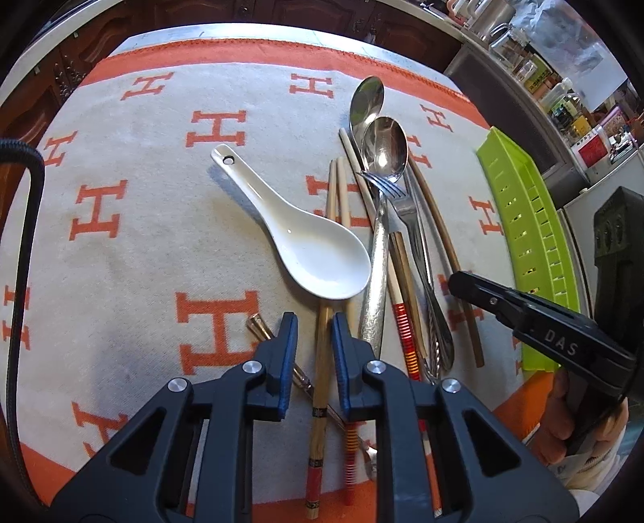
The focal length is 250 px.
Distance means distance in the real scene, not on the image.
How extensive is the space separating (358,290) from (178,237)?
107 millimetres

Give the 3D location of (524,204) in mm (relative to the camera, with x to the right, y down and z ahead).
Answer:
(224, -50, 192)

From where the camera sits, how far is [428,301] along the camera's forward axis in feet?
0.508

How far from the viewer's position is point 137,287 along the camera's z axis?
0.112m

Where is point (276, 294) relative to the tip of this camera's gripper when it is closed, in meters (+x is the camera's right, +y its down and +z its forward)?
(-0.021, -0.011, 0.004)

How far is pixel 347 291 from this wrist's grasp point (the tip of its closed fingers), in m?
0.022

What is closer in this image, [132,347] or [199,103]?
[132,347]

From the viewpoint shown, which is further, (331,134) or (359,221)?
(331,134)

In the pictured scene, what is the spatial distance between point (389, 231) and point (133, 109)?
0.812 ft

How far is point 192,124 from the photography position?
161mm

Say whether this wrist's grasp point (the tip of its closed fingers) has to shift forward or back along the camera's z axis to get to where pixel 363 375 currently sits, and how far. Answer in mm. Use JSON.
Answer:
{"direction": "back", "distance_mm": 54}

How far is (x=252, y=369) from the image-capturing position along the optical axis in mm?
79

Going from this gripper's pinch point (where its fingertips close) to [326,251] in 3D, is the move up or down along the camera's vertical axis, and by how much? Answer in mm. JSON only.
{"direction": "up", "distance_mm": 35}

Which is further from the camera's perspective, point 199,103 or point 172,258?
point 199,103

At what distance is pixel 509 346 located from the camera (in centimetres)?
16.9

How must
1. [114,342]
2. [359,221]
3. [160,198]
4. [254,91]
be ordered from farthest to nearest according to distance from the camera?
[254,91]
[359,221]
[160,198]
[114,342]

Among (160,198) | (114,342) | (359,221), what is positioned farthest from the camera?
(359,221)

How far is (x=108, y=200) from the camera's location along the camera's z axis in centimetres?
12.2

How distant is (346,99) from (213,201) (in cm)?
17.9

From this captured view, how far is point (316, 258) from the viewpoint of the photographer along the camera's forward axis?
140mm

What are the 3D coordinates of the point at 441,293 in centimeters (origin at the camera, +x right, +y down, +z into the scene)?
(9.4, 3.1, 16.5)

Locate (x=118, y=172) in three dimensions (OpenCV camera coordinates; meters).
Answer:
(-0.143, -0.057, 0.130)

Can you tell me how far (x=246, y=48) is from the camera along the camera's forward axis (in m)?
0.226

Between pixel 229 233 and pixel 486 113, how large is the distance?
89.0 cm

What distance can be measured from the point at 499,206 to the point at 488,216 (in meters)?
0.034

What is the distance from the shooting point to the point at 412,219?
157 millimetres

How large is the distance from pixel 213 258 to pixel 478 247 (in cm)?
22.2
